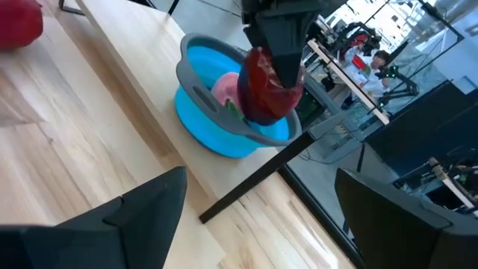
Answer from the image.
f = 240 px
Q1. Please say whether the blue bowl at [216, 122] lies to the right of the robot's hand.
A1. no

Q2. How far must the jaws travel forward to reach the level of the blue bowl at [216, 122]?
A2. 11.4 centimetres

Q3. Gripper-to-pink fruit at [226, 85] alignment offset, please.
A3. left: 2.8 centimetres and up: 0.7 centimetres

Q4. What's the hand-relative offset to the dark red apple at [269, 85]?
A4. right: 1.9 centimetres, up: 1.8 centimetres and forward: 14.9 centimetres

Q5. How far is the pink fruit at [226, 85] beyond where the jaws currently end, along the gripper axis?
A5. 21.8 centimetres

